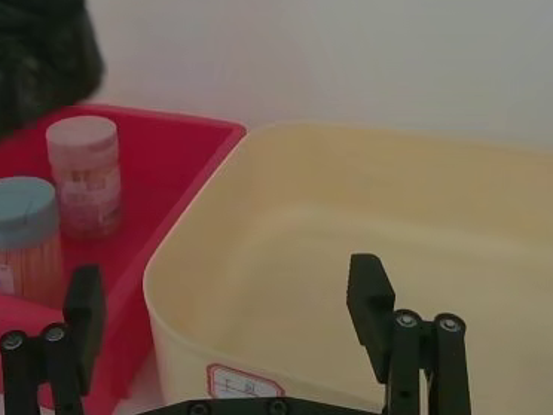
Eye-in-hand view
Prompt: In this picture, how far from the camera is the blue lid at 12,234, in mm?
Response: 298 mm

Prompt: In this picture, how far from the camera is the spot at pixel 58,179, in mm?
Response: 391 mm

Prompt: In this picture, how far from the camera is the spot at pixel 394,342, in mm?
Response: 153 mm

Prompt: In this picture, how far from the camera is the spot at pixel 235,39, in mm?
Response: 485 mm

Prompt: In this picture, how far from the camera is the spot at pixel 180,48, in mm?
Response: 500 mm

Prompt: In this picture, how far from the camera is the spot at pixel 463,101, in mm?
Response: 465 mm

